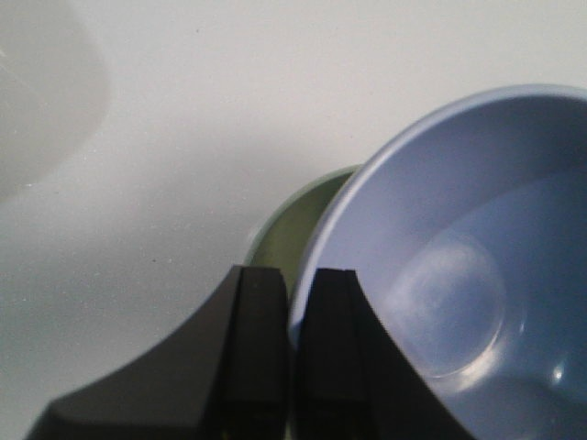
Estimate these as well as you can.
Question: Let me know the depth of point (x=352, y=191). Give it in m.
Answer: approximately 0.117 meters

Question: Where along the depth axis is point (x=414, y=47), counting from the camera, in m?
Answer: approximately 0.261 meters

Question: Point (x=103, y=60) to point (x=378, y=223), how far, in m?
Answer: approximately 0.177 meters

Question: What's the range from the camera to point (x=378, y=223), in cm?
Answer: approximately 13.9 centimeters

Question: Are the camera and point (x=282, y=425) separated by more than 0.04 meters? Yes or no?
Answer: yes

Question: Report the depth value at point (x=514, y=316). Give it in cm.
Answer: approximately 16.3 centimeters

